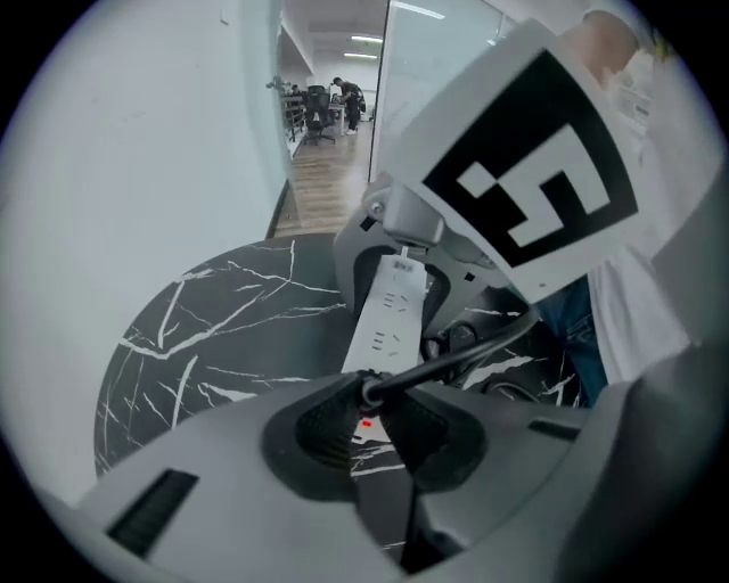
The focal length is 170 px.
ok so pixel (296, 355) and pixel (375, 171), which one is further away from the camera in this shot Pixel (375, 171)
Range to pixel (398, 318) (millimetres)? 145 millimeters
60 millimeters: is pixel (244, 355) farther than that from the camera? Yes
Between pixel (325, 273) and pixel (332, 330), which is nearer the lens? Pixel (332, 330)
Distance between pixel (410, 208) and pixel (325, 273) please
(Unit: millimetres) 147 millimeters
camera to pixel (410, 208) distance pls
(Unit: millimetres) 74 millimeters
